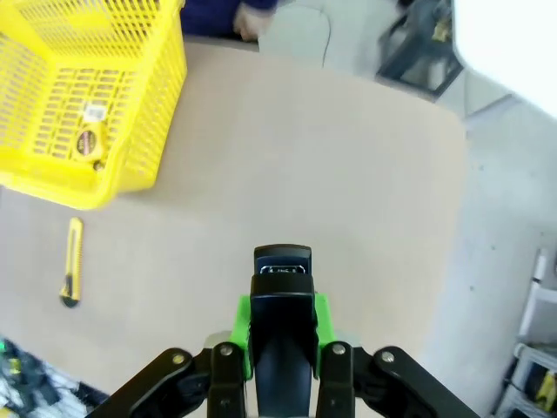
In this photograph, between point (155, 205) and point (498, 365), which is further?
point (498, 365)

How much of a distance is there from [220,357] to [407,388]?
61mm

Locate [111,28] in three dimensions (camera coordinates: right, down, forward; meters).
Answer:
(-0.230, -0.261, 0.338)

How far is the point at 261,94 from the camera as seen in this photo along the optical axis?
0.436 metres

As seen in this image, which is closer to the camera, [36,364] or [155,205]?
[155,205]

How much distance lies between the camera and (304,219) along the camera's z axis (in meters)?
0.439

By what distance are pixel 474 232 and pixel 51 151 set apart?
1.662 m

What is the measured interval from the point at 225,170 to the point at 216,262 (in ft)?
0.426

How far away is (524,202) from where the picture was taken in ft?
4.537

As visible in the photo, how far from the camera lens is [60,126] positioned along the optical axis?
426 mm

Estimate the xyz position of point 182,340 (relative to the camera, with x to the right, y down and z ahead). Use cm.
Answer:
(-14.4, 18.3, 43.4)

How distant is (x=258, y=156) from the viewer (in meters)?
0.437

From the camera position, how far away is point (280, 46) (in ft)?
4.482

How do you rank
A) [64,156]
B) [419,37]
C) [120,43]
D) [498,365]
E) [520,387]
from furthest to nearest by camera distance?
[498,365]
[520,387]
[419,37]
[64,156]
[120,43]

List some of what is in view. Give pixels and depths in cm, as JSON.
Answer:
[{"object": "round yellow tape measure", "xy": [89, 141], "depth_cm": 40.4}]

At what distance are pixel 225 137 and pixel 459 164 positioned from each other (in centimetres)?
36.3

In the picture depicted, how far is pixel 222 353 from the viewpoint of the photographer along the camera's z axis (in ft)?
0.324

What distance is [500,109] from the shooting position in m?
0.694
